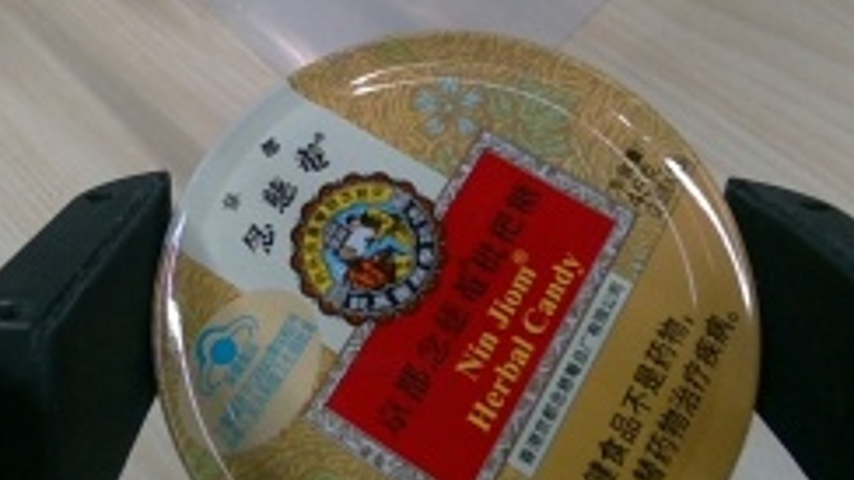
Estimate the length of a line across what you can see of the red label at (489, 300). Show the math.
Actual span ≈ 3.3 cm
Endpoints: (395, 453), (559, 188)
Span in pixels = √((559 - 395)² + (453 - 188)²) = 312 px
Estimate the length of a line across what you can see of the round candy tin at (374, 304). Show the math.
Actual span ≈ 6.3 cm
Endpoints: (159, 304), (750, 304)
Span in pixels = 750 - 159 = 591 px
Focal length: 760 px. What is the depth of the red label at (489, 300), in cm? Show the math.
Distance from the camera = focal length × actual span / span in pixels = 760 × 3.3 / 312 = 8.0 cm
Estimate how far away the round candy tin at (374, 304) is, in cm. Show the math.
Distance from the camera = focal length × actual span / span in pixels = 760 × 6.3 / 591 = 8.1 cm
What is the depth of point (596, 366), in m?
0.08
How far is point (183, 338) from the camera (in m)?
0.08
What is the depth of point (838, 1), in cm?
25.9
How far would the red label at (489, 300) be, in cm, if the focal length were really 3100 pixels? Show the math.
Distance from the camera = focal length × actual span / span in pixels = 3100 × 3.3 / 312 = 32.8 cm
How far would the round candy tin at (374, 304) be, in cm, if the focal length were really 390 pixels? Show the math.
Distance from the camera = focal length × actual span / span in pixels = 390 × 6.3 / 591 = 4.2 cm
